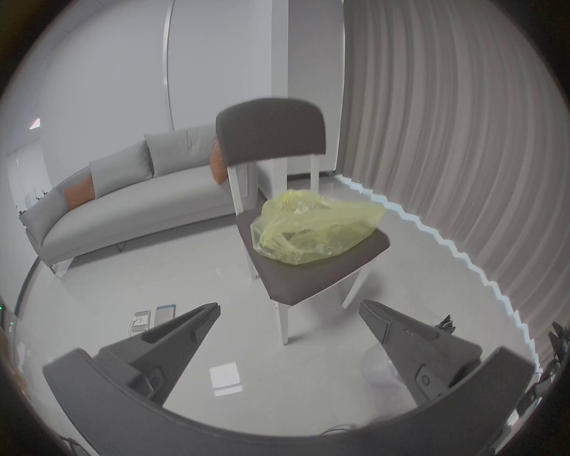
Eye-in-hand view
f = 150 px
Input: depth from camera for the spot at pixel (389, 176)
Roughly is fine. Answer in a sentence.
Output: The camera sees the spot at pixel (389, 176) at a depth of 143 centimetres.
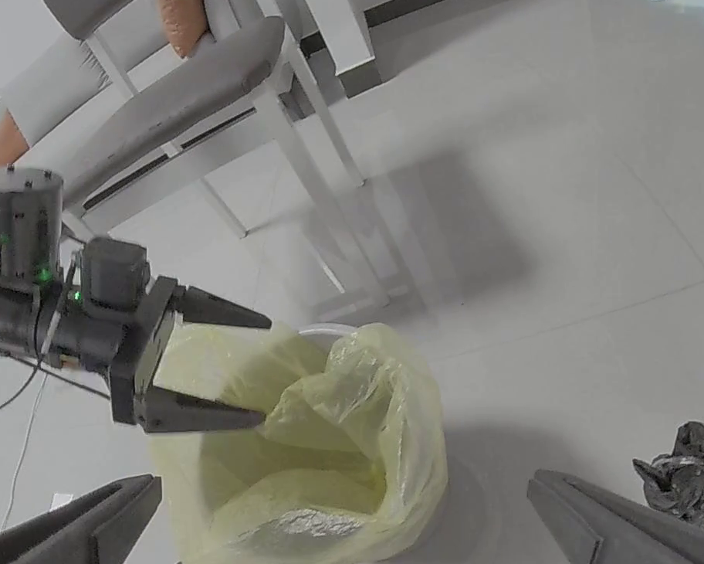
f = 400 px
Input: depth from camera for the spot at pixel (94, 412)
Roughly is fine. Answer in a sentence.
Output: The camera sees the spot at pixel (94, 412) at a depth of 83 centimetres.
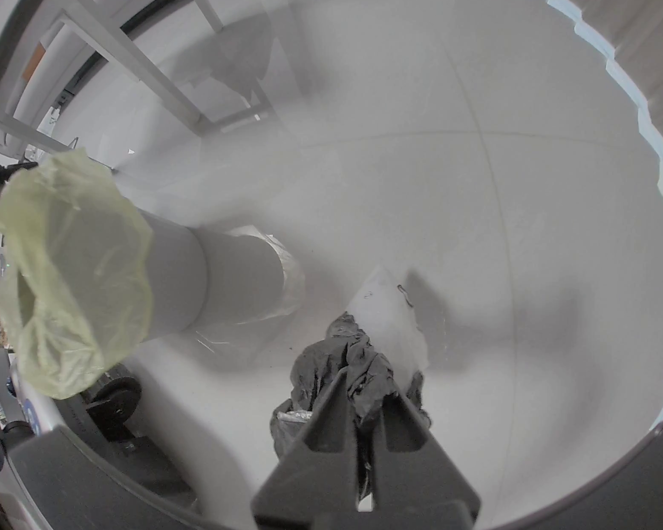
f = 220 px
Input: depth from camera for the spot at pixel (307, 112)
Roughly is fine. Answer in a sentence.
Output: The camera sees the spot at pixel (307, 112) at a depth of 30 centimetres.
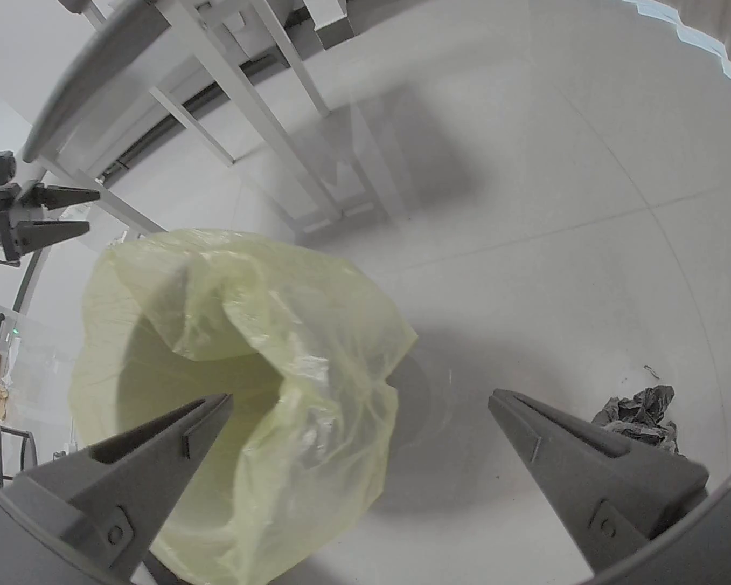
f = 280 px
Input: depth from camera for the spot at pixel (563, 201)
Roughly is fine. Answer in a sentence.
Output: The camera sees the spot at pixel (563, 201) at a depth of 35 centimetres.
